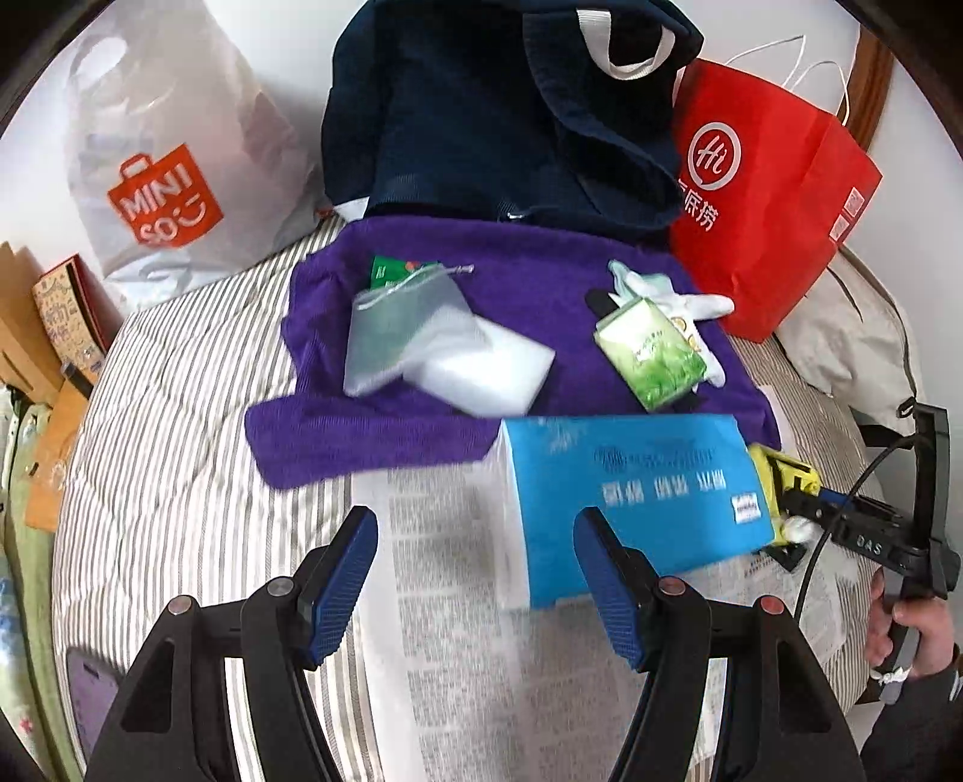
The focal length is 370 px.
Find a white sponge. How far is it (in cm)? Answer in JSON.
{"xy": [488, 373], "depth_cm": 20.6}
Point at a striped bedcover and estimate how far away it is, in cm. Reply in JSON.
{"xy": [181, 421], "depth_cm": 20.7}
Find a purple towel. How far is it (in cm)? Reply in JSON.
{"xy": [374, 434], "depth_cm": 18.4}
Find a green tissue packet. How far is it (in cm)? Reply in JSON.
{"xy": [650, 355], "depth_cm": 23.9}
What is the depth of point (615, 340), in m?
0.253
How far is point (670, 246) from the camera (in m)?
0.345
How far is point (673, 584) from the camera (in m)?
0.073
